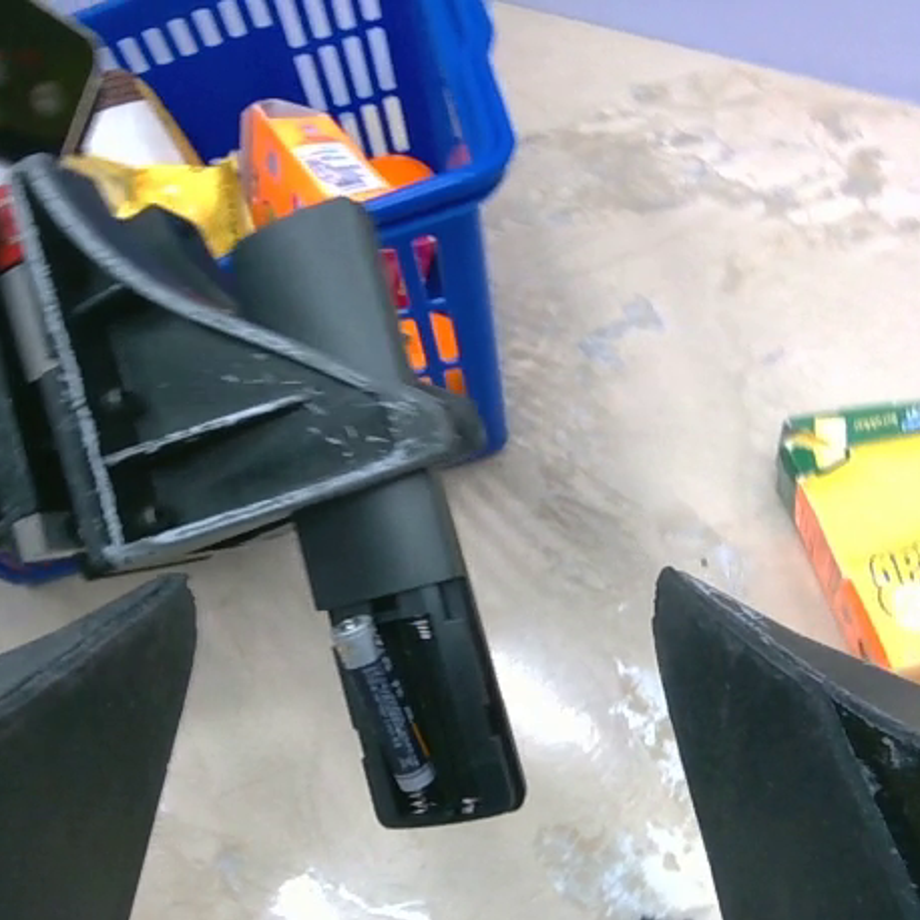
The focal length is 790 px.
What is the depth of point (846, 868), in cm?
8.0
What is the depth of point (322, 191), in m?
0.439
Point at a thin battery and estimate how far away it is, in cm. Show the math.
Location: (358, 643)
Edge pixels: (346, 618), (427, 804)
Size in pixels = √((427 − 346)² + (804 − 618)²) = 203 px
Actual size ≈ 4.8 cm
Distance = focal length × actual size ÷ size in pixels = 790 × 4.8 ÷ 203 = 18.7 cm
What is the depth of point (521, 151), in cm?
60.0
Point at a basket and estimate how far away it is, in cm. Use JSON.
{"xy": [398, 69], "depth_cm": 49.8}
